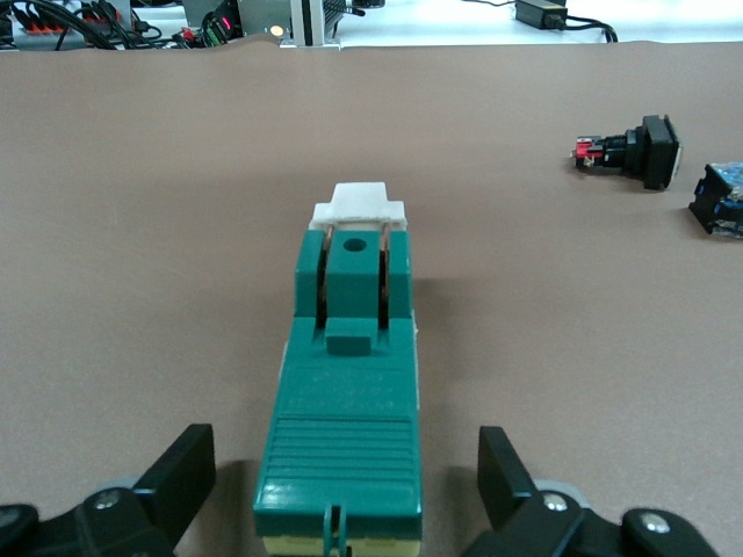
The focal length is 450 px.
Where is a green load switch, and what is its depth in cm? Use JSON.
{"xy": [347, 406], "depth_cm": 13.3}
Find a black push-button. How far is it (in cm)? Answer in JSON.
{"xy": [632, 152], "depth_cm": 30.3}
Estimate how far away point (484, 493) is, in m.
0.142
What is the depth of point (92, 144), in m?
0.359
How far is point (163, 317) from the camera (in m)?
0.204
